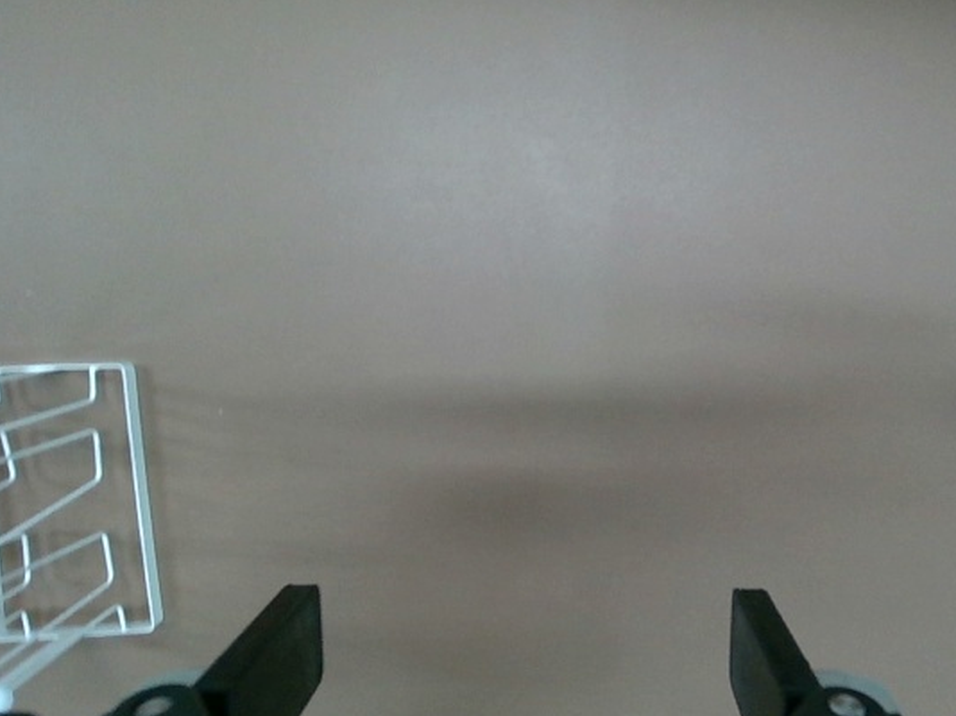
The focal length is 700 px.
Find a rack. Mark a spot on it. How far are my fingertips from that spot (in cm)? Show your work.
Where the fingertips would meet: at (529, 603), depth ≈ 16.4 cm
Rack: at (76, 502), depth ≈ 57.3 cm
Forward = object depth - fingertip depth = 57.3 - 16.4 = 40.9 cm
Right of the fingertips ≈ -40.4 cm
Down from the fingertips ≈ 7.2 cm
Total distance = sqrt(forward^2 + right^2 + down^2) = sqrt(40.9^2 + (-40.4)^2 + 7.2^2) = 57.9 cm
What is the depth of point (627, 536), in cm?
58.9
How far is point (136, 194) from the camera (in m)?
0.544
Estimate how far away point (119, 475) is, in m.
0.571
